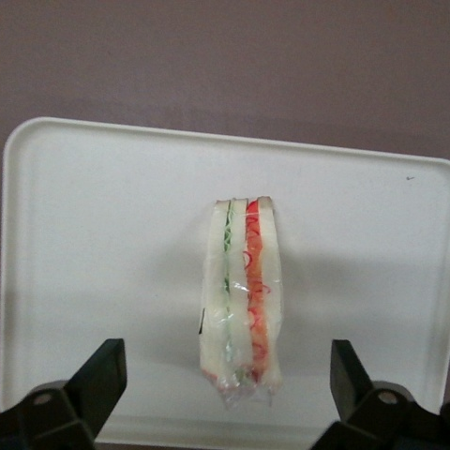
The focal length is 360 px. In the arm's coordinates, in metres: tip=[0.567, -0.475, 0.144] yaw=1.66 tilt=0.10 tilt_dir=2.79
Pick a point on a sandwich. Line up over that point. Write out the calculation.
Sandwich: pixel (240, 302)
Spot straight below the gripper: (234, 303)
Gap right in the image ≈ 0.004 m
Gap up in the image ≈ 0.001 m
Image right, in the arm's axes = (cos(yaw), sin(yaw)) = (cos(1.66), sin(1.66)) = (-0.089, 0.996)
Image up, in the arm's axes = (-sin(yaw), cos(yaw)) = (-0.996, -0.089)
Move = gap right * image right + gap up * image up = 0.004 * (-0.089, 0.996) + 0.001 * (-0.996, -0.089) = (-0.001, 0.004) m
Goal = tip + move = (0.567, -0.475) + (-0.001, 0.004) = (0.566, -0.471) m
Distance to move = sqrt((-0.001)^2 + 0.004^2) = 0.004 m
Already lined up (within 0.02 m)? 0.004 < 0.02, so yes
